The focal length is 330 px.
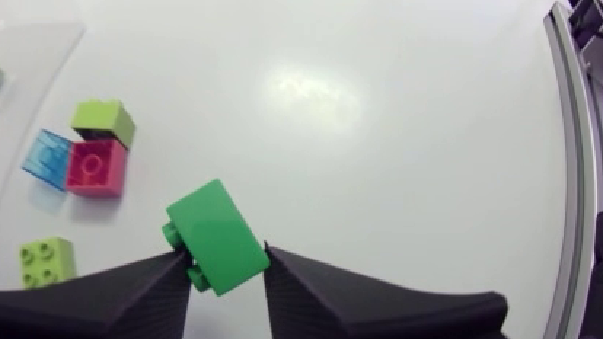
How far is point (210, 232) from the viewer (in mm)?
88

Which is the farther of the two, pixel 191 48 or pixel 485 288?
pixel 191 48

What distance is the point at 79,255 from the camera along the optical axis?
167mm

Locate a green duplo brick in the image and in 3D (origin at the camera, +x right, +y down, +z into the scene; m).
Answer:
[216,233], at (-0.023, 0.018, 0.088)

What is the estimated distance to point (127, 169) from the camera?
191mm

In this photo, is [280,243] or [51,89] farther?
[51,89]

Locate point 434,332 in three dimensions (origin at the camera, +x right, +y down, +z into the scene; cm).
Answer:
(2.2, 2.4, 4.4)

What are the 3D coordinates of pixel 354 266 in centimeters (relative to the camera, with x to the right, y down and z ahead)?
(3.3, 5.6, 18.7)

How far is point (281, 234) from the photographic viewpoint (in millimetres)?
189

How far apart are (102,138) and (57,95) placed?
86 mm

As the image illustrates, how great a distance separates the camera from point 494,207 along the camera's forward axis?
211mm

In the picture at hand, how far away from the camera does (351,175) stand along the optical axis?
20.7 centimetres

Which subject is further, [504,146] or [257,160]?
[504,146]

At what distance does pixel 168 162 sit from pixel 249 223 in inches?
2.58

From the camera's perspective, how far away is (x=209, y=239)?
87mm

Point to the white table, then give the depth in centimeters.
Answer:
[359, 104], 22.8 centimeters

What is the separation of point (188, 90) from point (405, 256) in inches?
7.15

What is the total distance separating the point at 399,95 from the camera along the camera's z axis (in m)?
0.235

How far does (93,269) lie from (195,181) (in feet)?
0.283
